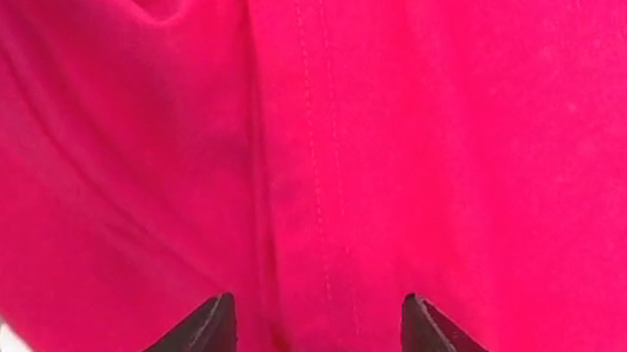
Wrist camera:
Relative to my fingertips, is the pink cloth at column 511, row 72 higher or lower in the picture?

higher

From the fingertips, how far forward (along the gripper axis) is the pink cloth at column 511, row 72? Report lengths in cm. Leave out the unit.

8

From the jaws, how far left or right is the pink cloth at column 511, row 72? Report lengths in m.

0.06 to the right

